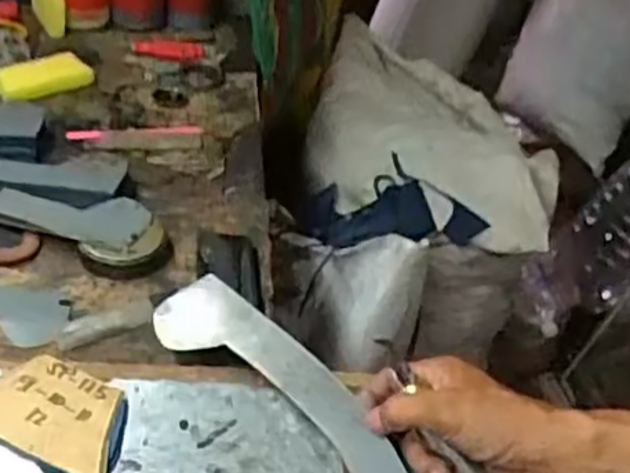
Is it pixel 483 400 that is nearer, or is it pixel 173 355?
pixel 483 400

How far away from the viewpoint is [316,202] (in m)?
1.254

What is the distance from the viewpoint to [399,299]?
1.026 metres

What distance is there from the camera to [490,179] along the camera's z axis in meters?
1.205

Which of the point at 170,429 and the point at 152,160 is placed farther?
the point at 152,160

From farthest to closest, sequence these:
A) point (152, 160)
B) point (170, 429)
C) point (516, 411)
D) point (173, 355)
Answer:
point (152, 160) → point (173, 355) → point (170, 429) → point (516, 411)

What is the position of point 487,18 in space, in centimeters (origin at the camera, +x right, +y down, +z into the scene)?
(45.9, -58.3, 225.6)

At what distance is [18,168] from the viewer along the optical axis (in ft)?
2.407

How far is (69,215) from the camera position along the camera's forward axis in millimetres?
726

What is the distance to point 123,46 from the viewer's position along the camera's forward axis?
3.397 ft

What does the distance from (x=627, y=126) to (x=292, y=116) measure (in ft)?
3.549

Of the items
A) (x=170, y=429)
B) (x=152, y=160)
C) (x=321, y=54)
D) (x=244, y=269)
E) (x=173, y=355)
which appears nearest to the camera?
(x=170, y=429)

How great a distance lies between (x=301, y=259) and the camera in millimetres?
1054

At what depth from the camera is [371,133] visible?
4.045 feet

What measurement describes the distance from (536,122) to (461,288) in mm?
759

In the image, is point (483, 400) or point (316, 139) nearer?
point (483, 400)

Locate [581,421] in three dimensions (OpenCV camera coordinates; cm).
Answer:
(15.3, 10.7, 48.4)

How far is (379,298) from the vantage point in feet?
3.565

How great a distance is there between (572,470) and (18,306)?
0.433 meters

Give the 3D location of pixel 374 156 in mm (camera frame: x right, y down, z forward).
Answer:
(86, -117, 1214)

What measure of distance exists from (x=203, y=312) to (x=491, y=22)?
1.916 metres

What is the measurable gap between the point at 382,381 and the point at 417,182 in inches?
27.08

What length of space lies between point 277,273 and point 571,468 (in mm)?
620
